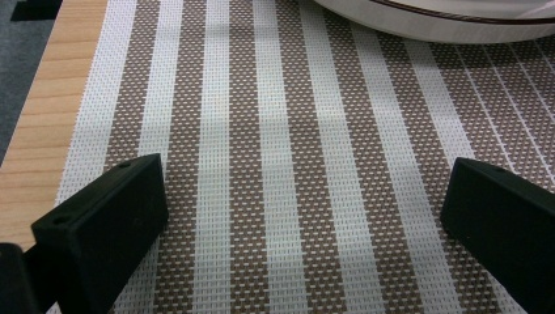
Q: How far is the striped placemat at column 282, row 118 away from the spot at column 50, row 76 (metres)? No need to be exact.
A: roughly 0.10m
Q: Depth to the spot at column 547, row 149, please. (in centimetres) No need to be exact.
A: roughly 11cm
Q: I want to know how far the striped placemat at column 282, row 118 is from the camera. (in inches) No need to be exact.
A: roughly 4in
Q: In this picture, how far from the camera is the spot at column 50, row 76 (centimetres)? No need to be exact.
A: roughly 12cm
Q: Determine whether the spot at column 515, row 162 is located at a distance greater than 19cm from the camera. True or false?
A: false
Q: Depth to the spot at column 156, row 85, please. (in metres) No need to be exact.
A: roughly 0.12m
